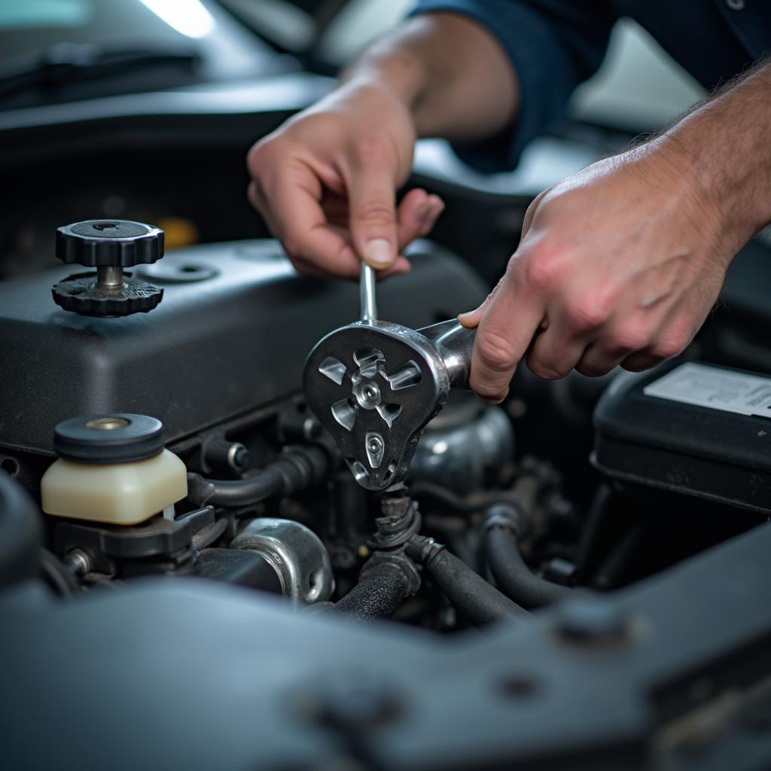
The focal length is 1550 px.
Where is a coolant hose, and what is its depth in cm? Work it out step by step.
Position in the image: (264, 482)
Endpoints: (189, 499), (330, 461)
Size in pixels = sqrt((330 - 189)^2 + (499 - 461)^2) = 146 px
Physical size ≈ 7.7 cm
Depth = focal length * physical size / size in pixels = 1550 * 7.7 / 146 = 81.7 cm
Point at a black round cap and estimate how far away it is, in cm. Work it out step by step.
Position in the image: (105, 299)
Endpoints: (51, 293), (162, 298)
Size in pixels = sqrt((162 - 51)^2 + (298 - 293)^2) = 111 px
Physical size ≈ 5.7 cm
Depth = focal length * physical size / size in pixels = 1550 * 5.7 / 111 = 79.6 cm
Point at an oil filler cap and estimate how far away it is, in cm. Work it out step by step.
Position in the image: (108, 266)
Endpoints: (56, 303), (161, 230)
Size in pixels = sqrt((161 - 56)^2 + (303 - 230)^2) = 128 px
Physical size ≈ 6.5 cm
Depth = focal length * physical size / size in pixels = 1550 * 6.5 / 128 = 78.7 cm
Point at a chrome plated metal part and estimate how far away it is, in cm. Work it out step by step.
Position in the image: (385, 390)
Endpoints: (339, 446), (452, 319)
Size in pixels = sqrt((452 - 339)^2 + (446 - 319)^2) = 170 px
Physical size ≈ 8.4 cm
Depth = focal length * physical size / size in pixels = 1550 * 8.4 / 170 = 76.6 cm
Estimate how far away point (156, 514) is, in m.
0.71
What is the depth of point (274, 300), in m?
0.90
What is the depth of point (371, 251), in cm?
88.6
